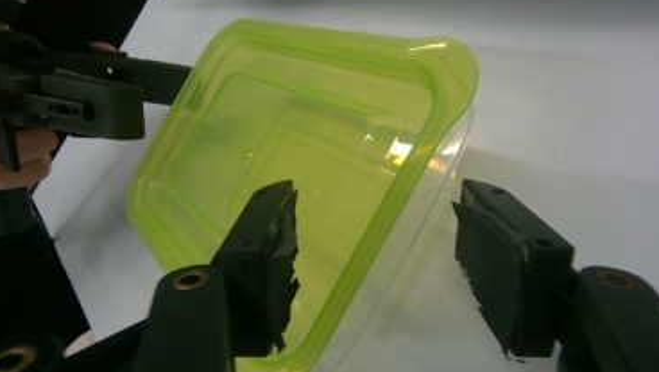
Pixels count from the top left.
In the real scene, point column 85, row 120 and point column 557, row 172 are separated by 18.3 cm, point to point.
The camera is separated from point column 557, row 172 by 12.6 cm.
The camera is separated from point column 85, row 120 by 16.5 cm.
